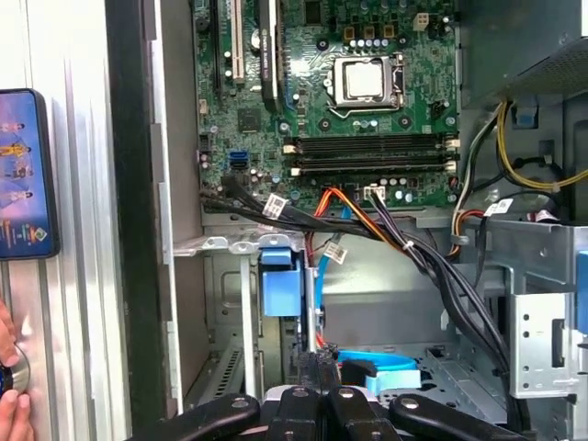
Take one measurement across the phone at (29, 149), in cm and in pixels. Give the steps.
Physical size ≈ 16.5 cm
Edges: (29, 89), (29, 258)
Apparent size = 258 - 89 = 169 px
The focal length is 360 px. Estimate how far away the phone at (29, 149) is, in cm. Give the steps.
Distance from the camera = focal length × physical size / apparent size = 360 × 16.5 / 169 = 35.1 cm
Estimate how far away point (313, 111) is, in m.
0.34
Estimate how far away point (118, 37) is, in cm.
18.5
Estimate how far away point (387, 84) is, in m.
0.34
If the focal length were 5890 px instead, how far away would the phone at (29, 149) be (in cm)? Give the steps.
Distance from the camera = focal length × physical size / apparent size = 5890 × 16.5 / 169 = 575.1 cm
